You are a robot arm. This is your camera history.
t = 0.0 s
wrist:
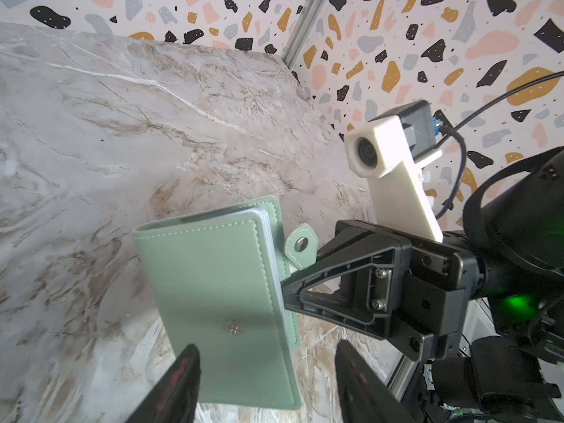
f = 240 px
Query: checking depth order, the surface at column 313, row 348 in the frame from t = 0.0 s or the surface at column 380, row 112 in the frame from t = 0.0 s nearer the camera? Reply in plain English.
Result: From the camera's viewpoint, the closer of the surface at column 313, row 348 in the frame from t = 0.0 s and the surface at column 380, row 112 in the frame from t = 0.0 s is the surface at column 313, row 348 in the frame from t = 0.0 s.
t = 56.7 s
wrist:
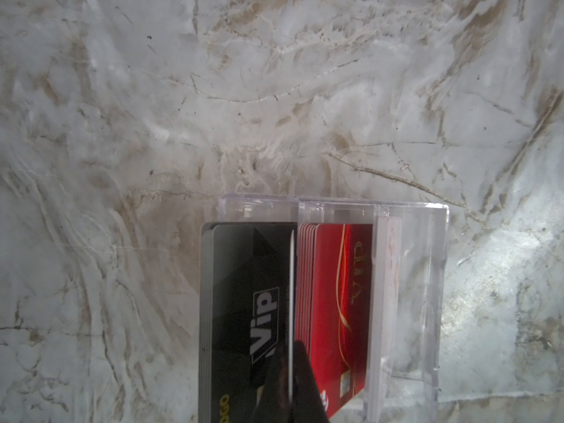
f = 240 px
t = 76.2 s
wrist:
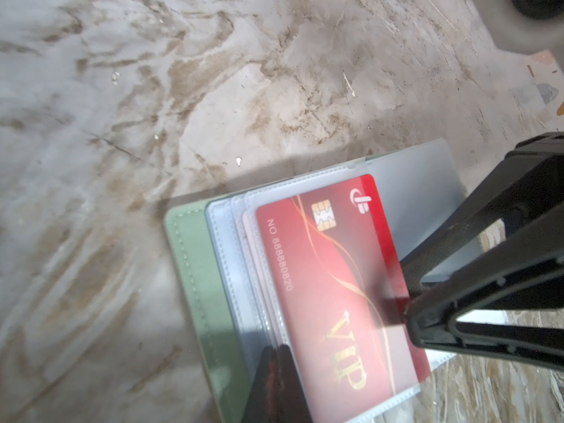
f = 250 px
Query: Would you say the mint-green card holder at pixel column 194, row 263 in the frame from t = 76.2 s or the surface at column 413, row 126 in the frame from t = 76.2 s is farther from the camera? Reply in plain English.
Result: Of the mint-green card holder at pixel column 194, row 263 in the frame from t = 76.2 s and the surface at column 413, row 126 in the frame from t = 76.2 s, the more remote from the camera is the surface at column 413, row 126 in the frame from t = 76.2 s.
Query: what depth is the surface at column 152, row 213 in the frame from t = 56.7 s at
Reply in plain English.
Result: The estimated depth of the surface at column 152, row 213 in the frame from t = 56.7 s from the camera is 17.3 cm.
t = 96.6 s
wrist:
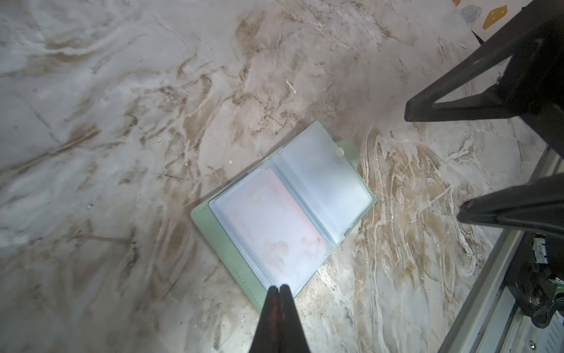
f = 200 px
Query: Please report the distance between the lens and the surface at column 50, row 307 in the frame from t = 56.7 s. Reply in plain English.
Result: The scene depth at the surface at column 50, row 307 in the frame from t = 56.7 s is 18.5 cm.
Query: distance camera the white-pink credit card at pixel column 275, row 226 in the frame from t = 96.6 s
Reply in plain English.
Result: The white-pink credit card at pixel column 275, row 226 in the frame from t = 96.6 s sits 16.7 cm from the camera.
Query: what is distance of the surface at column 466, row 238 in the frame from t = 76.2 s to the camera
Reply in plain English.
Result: The camera sees the surface at column 466, row 238 in the frame from t = 76.2 s at a depth of 10.9 cm.
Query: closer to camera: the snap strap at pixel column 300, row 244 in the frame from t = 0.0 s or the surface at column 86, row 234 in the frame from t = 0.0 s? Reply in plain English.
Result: Of the surface at column 86, row 234 in the frame from t = 0.0 s and the snap strap at pixel column 300, row 244 in the frame from t = 0.0 s, the one nearer the lens is the snap strap at pixel column 300, row 244 in the frame from t = 0.0 s.
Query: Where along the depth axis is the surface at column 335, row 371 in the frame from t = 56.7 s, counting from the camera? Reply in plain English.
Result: The surface at column 335, row 371 in the frame from t = 56.7 s has a depth from the camera of 10.7 cm.
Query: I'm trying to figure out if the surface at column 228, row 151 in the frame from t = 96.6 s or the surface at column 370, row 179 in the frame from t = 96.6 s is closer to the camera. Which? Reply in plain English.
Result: Between the surface at column 228, row 151 in the frame from t = 96.6 s and the surface at column 370, row 179 in the frame from t = 96.6 s, the lens is nearest to the surface at column 228, row 151 in the frame from t = 96.6 s.
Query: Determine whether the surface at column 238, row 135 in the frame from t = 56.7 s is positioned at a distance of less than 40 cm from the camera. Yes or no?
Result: yes
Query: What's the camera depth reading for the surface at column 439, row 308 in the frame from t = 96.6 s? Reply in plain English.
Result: The distance from the camera to the surface at column 439, row 308 in the frame from t = 96.6 s is 21.9 cm.
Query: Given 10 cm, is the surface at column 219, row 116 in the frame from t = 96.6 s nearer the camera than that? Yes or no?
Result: no
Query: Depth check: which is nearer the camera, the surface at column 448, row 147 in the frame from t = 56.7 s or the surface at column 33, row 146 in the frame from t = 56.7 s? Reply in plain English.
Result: Comparing the surface at column 448, row 147 in the frame from t = 56.7 s and the surface at column 33, row 146 in the frame from t = 56.7 s, the smaller distance from the camera belongs to the surface at column 448, row 147 in the frame from t = 56.7 s.
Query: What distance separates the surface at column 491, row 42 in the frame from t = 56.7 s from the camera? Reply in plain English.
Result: The distance between the lens and the surface at column 491, row 42 in the frame from t = 56.7 s is 14.4 cm.
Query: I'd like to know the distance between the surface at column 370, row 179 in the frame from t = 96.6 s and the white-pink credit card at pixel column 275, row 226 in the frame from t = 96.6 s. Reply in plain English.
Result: Measured point to point, the surface at column 370, row 179 in the frame from t = 96.6 s and the white-pink credit card at pixel column 275, row 226 in the frame from t = 96.6 s are 13.1 cm apart.
